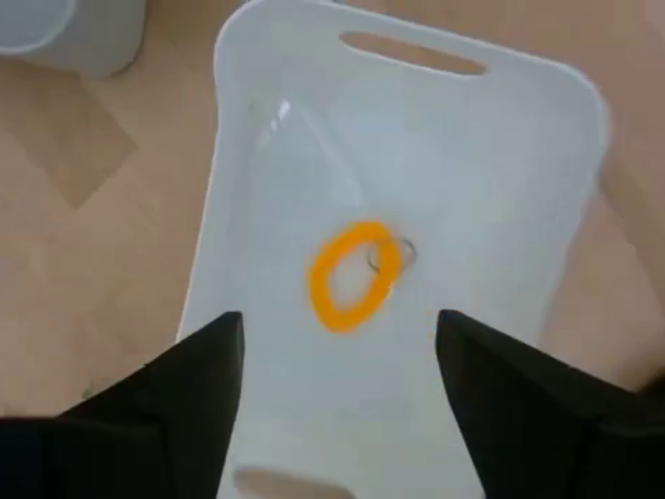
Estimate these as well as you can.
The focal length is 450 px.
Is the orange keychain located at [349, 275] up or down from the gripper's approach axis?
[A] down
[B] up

[A]

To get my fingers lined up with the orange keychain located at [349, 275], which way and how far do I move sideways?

Right 1.8 cm.

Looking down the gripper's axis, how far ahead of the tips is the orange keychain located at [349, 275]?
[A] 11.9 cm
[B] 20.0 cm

[A]

